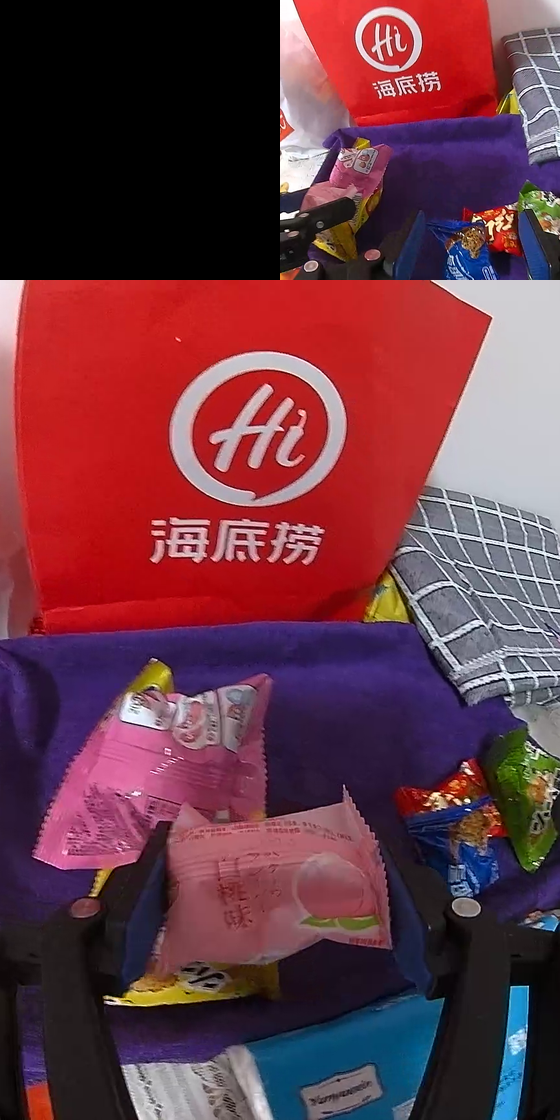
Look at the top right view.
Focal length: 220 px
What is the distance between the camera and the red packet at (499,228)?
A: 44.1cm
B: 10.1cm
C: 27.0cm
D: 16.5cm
D: 16.5cm

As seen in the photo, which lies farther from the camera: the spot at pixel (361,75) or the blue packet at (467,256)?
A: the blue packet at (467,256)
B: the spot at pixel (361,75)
B: the spot at pixel (361,75)

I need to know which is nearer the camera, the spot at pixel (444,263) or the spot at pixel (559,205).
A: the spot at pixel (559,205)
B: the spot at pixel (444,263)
A: the spot at pixel (559,205)

